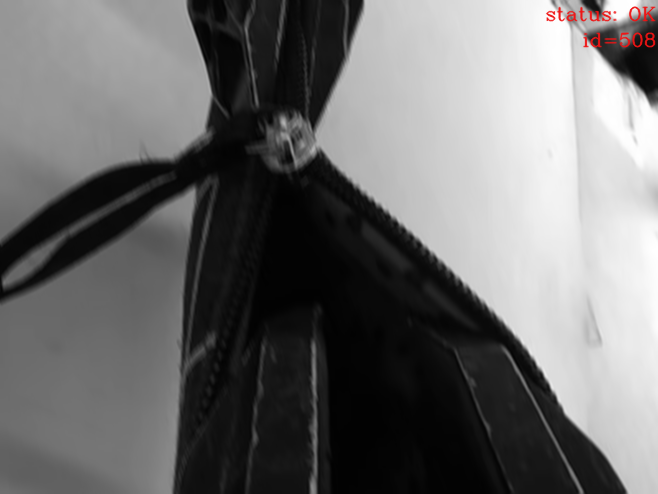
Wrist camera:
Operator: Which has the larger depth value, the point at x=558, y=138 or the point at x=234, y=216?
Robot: the point at x=558, y=138
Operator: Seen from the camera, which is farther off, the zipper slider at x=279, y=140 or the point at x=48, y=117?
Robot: the point at x=48, y=117
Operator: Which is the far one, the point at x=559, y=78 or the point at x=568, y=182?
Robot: the point at x=559, y=78
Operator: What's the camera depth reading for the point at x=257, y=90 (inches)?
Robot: about 4.7 inches
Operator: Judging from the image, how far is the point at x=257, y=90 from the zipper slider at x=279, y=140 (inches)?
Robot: about 0.7 inches
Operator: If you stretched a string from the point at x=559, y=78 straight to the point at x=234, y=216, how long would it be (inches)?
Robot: about 19.8 inches
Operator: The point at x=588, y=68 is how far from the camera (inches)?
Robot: about 23.8 inches
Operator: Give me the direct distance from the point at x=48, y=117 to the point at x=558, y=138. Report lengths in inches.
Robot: about 14.9 inches
